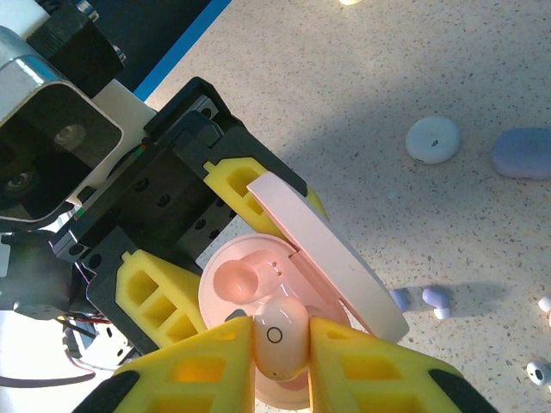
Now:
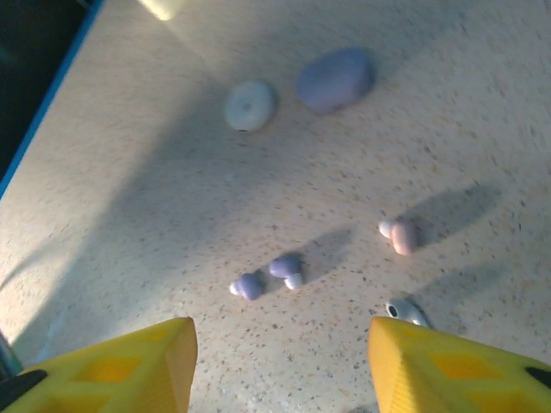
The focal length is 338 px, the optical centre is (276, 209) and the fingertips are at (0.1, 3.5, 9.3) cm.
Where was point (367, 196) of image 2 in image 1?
[530, 267]
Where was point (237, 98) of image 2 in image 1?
[425, 129]
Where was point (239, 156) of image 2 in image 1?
[406, 179]
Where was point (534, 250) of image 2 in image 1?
out of view
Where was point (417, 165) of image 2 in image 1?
out of view
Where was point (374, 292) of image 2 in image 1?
[515, 348]
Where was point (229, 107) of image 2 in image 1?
[413, 134]
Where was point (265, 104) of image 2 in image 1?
[451, 146]
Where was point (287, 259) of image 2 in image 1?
[441, 292]
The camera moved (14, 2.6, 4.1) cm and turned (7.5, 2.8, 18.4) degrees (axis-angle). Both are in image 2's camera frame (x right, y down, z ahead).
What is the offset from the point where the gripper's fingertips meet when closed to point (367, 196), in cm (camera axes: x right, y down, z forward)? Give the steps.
Match in image 1: (530, 267)
Lens distortion: small
With the camera's turn undone = (530, 267) rotated by (-7.5, -2.8, -18.4) degrees = (521, 230)
Disparity in x = 521 - 367 = 154 px
Pixels from centre = 521 - 276 = 245 px
Depth = (focal length * move right - pixels from centre * move ahead) / disparity = (338 * 14 - 245 * 4.1) / 154 = (4732 - 1004.5) / 154 = 3727.5 / 154 = 24.2 cm
Right of the camera = (x - centre x) * depth / focal length = (367 - 276) * 24.2 / 338 = 6.5 cm
Down from the camera = (y - centre y) * depth / focal length = (196 - 209) * 24.2 / 338 = -0.9 cm
Offset = (right, down, depth) - fingertips = (6.5, -0.9, 24.2) - (0.1, 3.5, 9.3) = (6.4, -4.4, 14.9) cm
Would closing now pinch that exact spot? no
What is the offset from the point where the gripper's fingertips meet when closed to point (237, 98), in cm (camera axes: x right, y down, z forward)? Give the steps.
Match in image 1: (425, 129)
Lens distortion: small
With the camera's turn undone = (425, 129) rotated by (-7.5, -2.8, -18.4) degrees = (378, 137)
Disparity in x = 378 - 237 = 141 px
Pixels from centre = 378 - 276 = 102 px
Depth = (focal length * move right - pixels from centre * move ahead) / disparity = (338 * 14 - 102 * 4.1) / 141 = (4732 - 418.2) / 141 = 4313.8 / 141 = 30.6 cm
Right of the camera = (x - centre x) * depth / focal length = (237 - 276) * 30.6 / 338 = -3.5 cm
Down from the camera = (y - centre y) * depth / focal length = (98 - 209) * 30.6 / 338 = -10.0 cm
Offset = (right, down, depth) - fingertips = (-3.5, -10.0, 30.6) - (0.1, 3.5, 9.3) = (-3.6, -13.5, 21.3) cm
Would closing now pinch that exact spot? no
